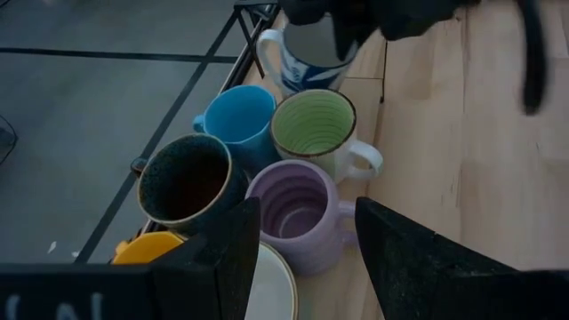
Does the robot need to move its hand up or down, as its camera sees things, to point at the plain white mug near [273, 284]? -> down
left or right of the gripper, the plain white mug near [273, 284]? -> left
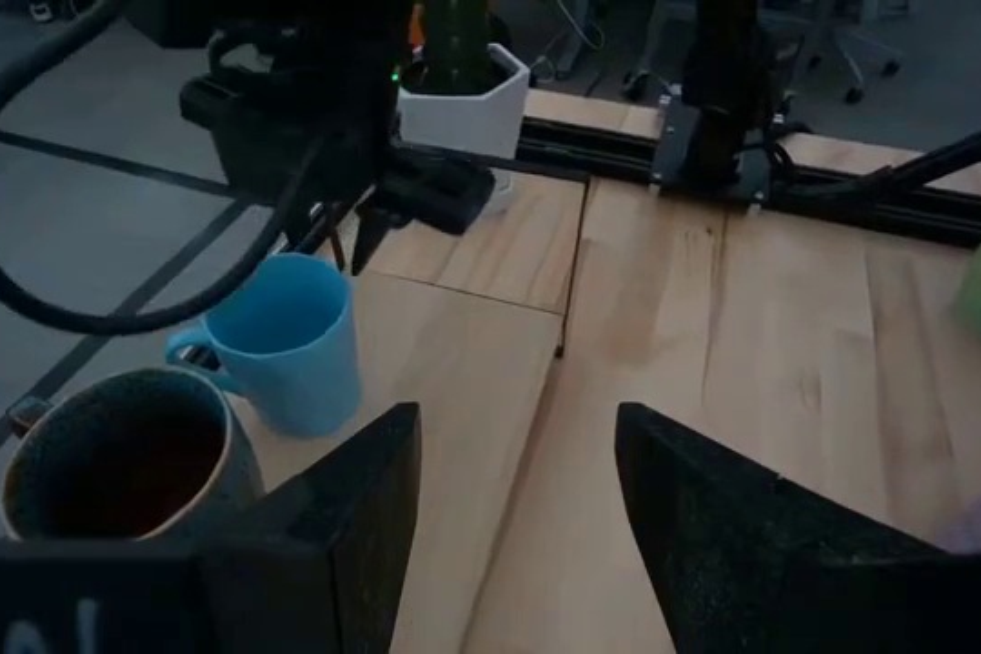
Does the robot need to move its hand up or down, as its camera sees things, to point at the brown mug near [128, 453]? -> down
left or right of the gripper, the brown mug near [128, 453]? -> left
